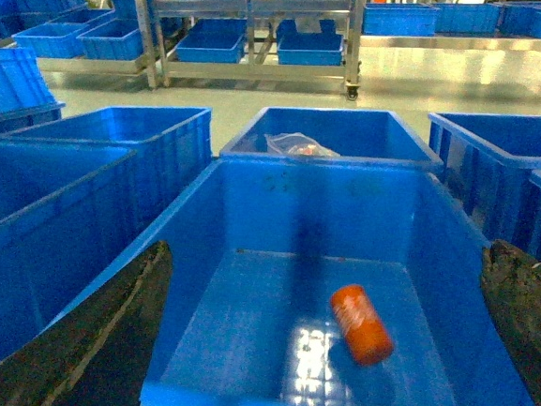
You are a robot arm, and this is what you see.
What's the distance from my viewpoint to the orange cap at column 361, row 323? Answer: 42.4 centimetres
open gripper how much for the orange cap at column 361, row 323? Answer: 4.4 centimetres
